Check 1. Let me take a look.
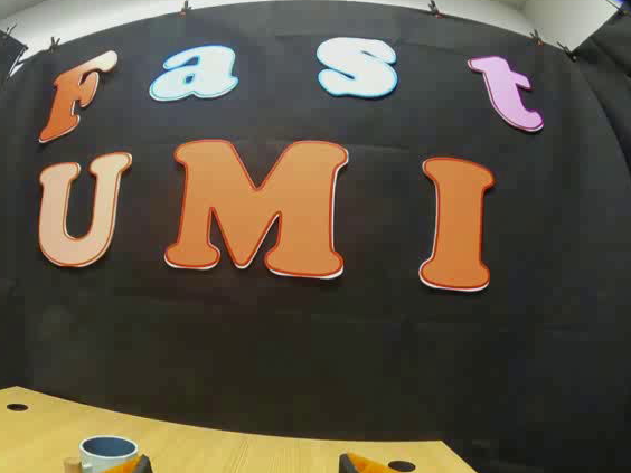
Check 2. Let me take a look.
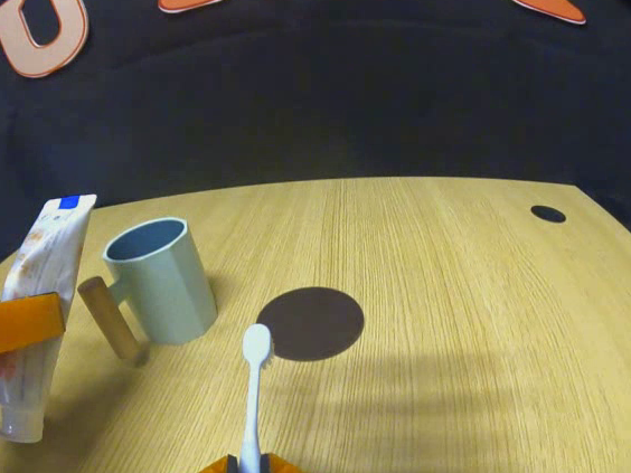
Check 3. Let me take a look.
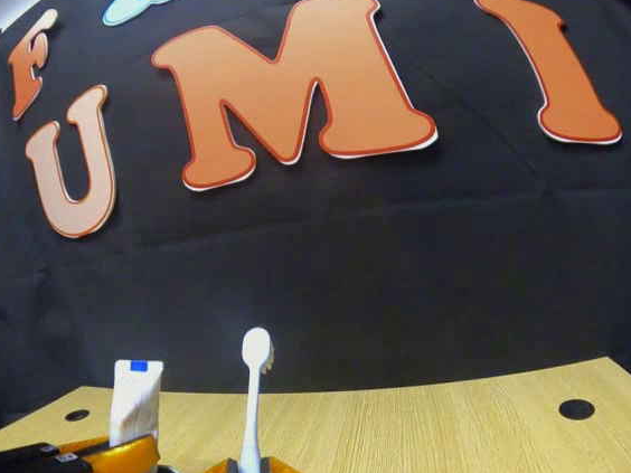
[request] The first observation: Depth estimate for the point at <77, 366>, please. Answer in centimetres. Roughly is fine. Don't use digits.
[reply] Sixty-six centimetres.
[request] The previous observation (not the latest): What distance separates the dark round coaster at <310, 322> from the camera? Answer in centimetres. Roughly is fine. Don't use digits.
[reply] Twenty-nine centimetres.
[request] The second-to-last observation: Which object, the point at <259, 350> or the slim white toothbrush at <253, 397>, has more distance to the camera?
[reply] The point at <259, 350>.
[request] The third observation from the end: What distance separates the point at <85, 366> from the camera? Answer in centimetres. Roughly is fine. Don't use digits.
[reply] Sixty-six centimetres.
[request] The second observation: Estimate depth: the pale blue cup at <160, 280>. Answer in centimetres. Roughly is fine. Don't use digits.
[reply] Twenty-five centimetres.
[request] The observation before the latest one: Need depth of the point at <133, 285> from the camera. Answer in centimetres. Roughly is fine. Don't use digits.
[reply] Twenty-five centimetres.
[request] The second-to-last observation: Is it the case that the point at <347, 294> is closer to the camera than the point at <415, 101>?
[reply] Yes.
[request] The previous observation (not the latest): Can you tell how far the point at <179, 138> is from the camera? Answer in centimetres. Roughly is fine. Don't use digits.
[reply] Fifty-eight centimetres.
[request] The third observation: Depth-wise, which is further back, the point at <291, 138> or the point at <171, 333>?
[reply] The point at <171, 333>.
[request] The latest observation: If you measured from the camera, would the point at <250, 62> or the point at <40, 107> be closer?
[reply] The point at <250, 62>.
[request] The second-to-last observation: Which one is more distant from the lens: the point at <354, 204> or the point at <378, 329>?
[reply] The point at <354, 204>.
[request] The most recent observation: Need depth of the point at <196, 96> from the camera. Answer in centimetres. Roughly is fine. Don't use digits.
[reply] Fifty centimetres.
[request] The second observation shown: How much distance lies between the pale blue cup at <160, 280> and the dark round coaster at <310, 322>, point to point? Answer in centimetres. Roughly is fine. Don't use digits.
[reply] Thirteen centimetres.
